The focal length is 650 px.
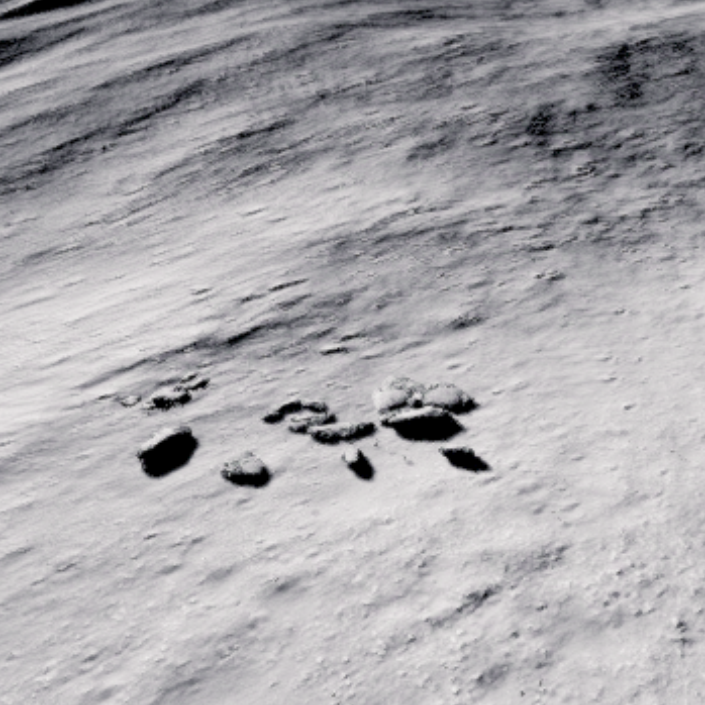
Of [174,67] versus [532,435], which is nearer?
[532,435]

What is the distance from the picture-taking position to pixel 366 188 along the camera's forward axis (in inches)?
1368

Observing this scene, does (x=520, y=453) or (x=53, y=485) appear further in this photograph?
(x=53, y=485)

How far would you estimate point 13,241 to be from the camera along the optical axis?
4382cm

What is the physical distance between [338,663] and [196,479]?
592 centimetres

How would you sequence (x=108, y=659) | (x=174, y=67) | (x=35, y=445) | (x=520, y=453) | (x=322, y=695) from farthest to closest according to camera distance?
(x=174, y=67) > (x=35, y=445) > (x=520, y=453) > (x=108, y=659) > (x=322, y=695)

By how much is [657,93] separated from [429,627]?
43121 mm

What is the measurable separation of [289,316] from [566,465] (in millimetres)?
12009

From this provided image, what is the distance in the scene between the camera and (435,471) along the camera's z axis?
12798 mm

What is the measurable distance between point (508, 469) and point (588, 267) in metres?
12.1

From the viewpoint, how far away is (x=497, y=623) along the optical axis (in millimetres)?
9118

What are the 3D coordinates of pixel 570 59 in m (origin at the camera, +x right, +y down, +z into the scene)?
(18.31, -24.60, 50.38)

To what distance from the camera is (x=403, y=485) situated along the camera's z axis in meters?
12.5

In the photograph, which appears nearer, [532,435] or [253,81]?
[532,435]

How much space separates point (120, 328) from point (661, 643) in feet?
66.4

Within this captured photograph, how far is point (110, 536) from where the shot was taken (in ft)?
41.1

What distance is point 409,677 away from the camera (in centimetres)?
864

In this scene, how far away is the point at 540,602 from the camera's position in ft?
30.5

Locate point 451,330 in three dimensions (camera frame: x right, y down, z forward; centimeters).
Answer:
(303, -76, 1938)

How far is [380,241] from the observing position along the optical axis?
87.9 ft

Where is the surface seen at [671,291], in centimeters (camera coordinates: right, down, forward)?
(1010, -196, 1966)

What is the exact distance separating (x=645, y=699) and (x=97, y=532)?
943cm

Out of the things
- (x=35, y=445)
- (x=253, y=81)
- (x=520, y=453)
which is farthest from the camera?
(x=253, y=81)
